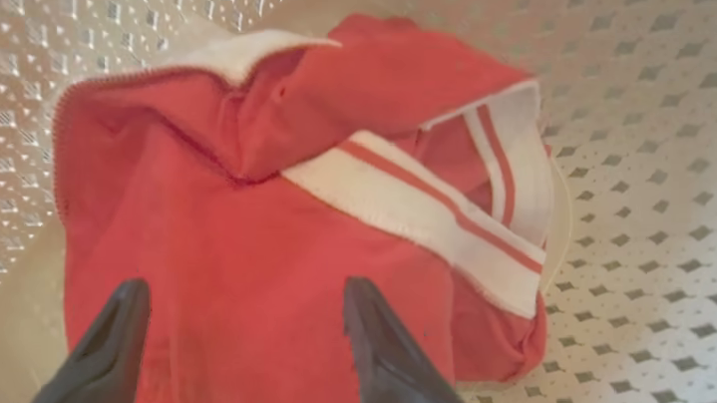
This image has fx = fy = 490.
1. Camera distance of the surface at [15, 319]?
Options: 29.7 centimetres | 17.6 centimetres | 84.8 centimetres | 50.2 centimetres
17.6 centimetres
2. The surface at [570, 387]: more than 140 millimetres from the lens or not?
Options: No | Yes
Yes
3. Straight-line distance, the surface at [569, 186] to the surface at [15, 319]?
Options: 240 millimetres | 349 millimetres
240 millimetres
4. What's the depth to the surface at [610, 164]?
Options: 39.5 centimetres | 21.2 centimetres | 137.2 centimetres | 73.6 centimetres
21.2 centimetres
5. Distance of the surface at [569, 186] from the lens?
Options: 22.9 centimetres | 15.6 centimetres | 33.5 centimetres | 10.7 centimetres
22.9 centimetres
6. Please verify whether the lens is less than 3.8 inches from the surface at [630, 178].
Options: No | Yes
No
